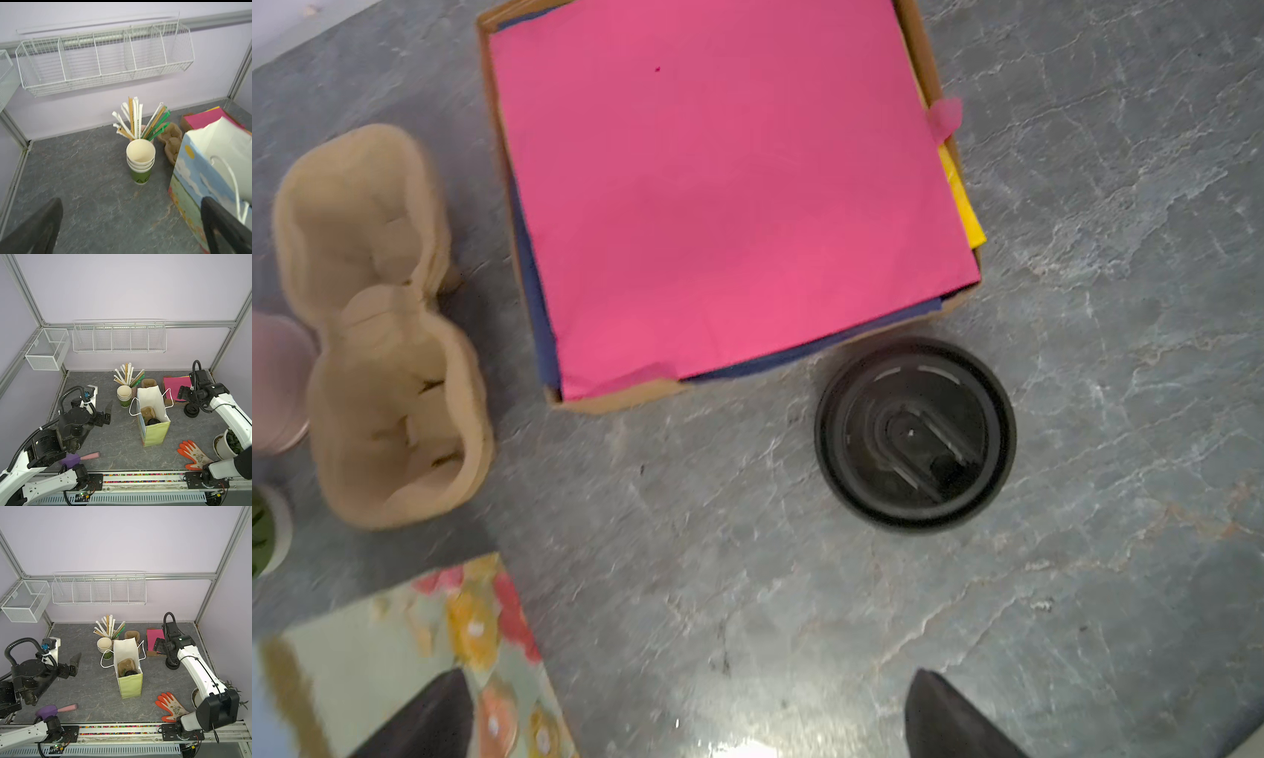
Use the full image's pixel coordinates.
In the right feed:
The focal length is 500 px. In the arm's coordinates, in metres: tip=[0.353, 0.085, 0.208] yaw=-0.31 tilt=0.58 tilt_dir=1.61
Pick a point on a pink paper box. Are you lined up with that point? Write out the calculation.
Pink paper box: at (722, 194)
Spot straight below the gripper: (756, 537)
Offset right in the image ≈ -0.011 m
Offset up in the image ≈ 0.163 m
Image right, in the arm's axes = (cos(yaw), sin(yaw)) = (cos(-0.31), sin(-0.31)) = (0.952, -0.305)
Image up, in the arm's axes = (-sin(yaw), cos(yaw)) = (0.305, 0.952)
Move = offset right * image right + offset up * image up = -0.011 * (0.952, -0.305) + 0.163 * (0.305, 0.952) = (0.039, 0.159) m
Goal = tip + move = (0.353, 0.085) + (0.039, 0.159) = (0.392, 0.244) m
Length of the move = sqrt(0.039^2 + 0.159^2) = 0.164 m
Lined up (within 0.02 m)? 0.164 >= 0.02, so no
